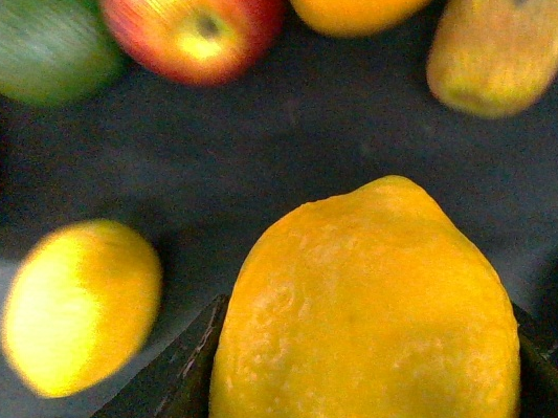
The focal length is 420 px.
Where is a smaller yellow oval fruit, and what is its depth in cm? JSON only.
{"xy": [81, 311], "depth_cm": 16.5}
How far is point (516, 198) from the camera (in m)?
0.20
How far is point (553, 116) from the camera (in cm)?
19.8
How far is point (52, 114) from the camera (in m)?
0.23
